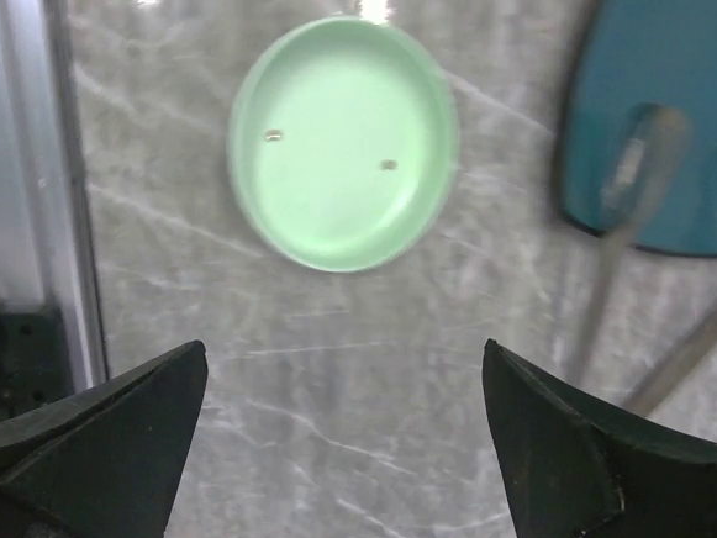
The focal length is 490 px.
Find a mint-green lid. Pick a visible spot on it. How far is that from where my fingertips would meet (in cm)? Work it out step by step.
Where the fingertips would meet: pixel (340, 353), depth: about 14.9 cm
Mint-green lid: pixel (343, 138), depth: about 24.2 cm
Forward = object depth - fingertip depth = 24.2 - 14.9 = 9.3 cm
Right of the fingertips: about -0.2 cm
Down from the fingertips: about -9.6 cm
Straight-line distance = sqrt(forward^2 + right^2 + down^2) = sqrt(9.3^2 + (-0.2)^2 + (-9.6)^2) = 13.4 cm
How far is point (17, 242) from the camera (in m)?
0.244
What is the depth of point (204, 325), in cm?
27.7
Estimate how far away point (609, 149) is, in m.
0.259
